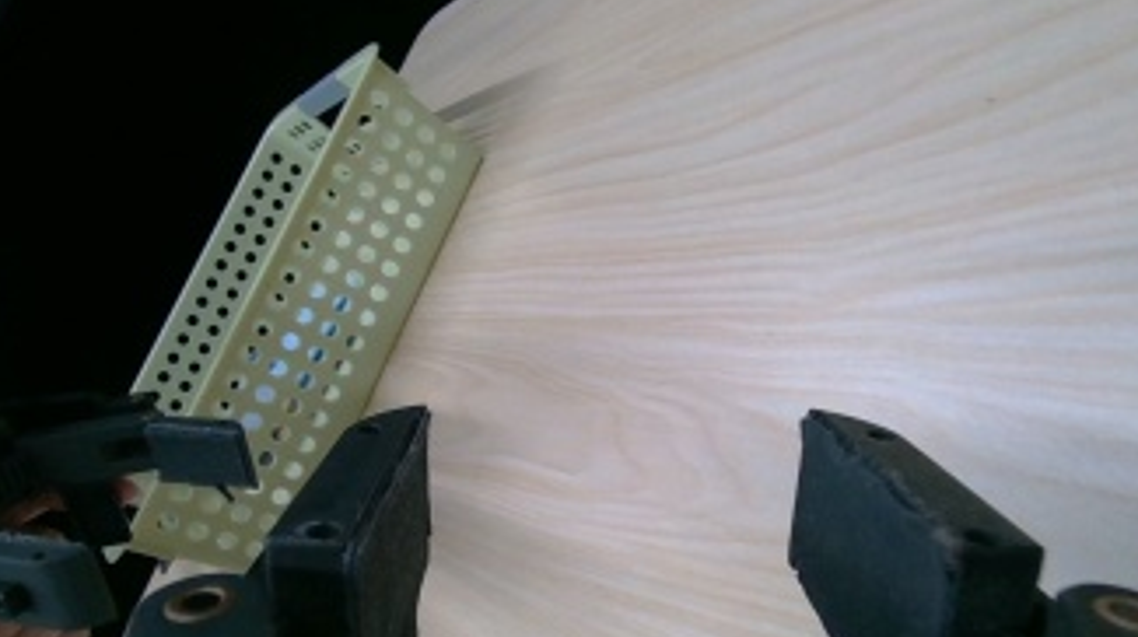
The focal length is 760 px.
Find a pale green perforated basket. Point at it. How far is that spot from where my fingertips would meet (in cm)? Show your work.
Where the fingertips would meet: at (598, 450), depth ≈ 11.2 cm
Pale green perforated basket: at (274, 344), depth ≈ 38.3 cm
Ahead = object depth - fingertip depth = 38.3 - 11.2 = 27.1 cm
Right of the fingertips ≈ -14.1 cm
Down from the fingertips ≈ -3.7 cm
Straight-line distance = sqrt(ahead^2 + right^2 + down^2) = sqrt(27.1^2 + (-14.1)^2 + (-3.7)^2) = 30.8 cm
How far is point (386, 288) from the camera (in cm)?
41.6
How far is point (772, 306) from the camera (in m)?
0.222
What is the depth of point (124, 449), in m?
0.277
